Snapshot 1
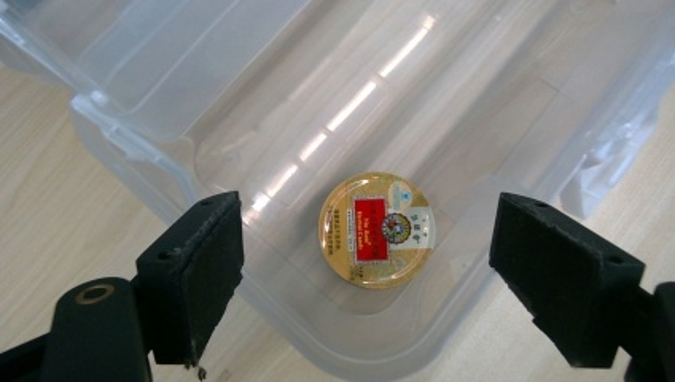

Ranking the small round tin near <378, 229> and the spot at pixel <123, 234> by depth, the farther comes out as the spot at pixel <123, 234>.
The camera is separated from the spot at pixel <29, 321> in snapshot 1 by twenty-three centimetres.
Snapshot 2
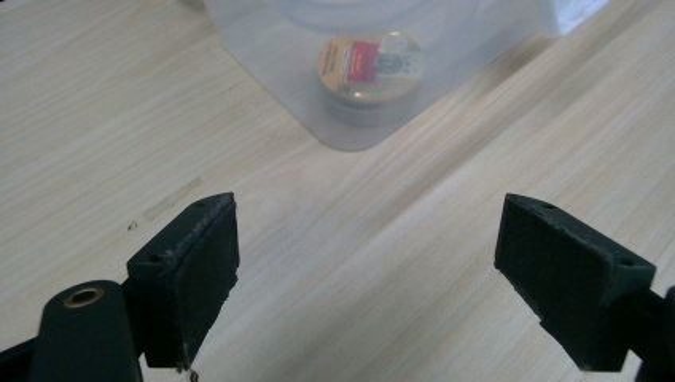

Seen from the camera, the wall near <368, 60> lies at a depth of twenty-two centimetres.
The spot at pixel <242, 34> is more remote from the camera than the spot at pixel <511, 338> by twelve centimetres.
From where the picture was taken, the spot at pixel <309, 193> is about twenty-one centimetres away.
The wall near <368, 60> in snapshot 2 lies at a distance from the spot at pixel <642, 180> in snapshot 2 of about eighteen centimetres.
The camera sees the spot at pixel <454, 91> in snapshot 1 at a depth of twenty-five centimetres.
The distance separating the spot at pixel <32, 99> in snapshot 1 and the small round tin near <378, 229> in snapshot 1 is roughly twenty-eight centimetres.
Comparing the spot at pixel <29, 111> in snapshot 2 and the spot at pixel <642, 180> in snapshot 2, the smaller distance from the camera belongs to the spot at pixel <642, 180> in snapshot 2.
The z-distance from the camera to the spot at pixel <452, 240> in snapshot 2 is nineteen centimetres.
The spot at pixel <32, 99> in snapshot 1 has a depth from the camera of twenty-six centimetres.
